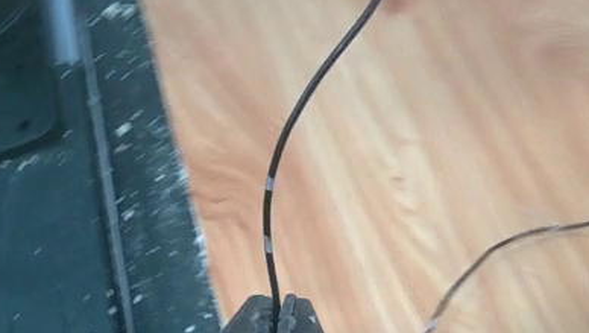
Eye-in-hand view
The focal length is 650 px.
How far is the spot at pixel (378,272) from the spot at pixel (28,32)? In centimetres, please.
22.5 cm
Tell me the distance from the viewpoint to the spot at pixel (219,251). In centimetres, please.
24.9 cm
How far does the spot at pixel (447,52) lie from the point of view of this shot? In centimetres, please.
28.8 cm
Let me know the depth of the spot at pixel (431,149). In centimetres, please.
25.9 cm
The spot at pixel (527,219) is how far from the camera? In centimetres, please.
23.2 cm
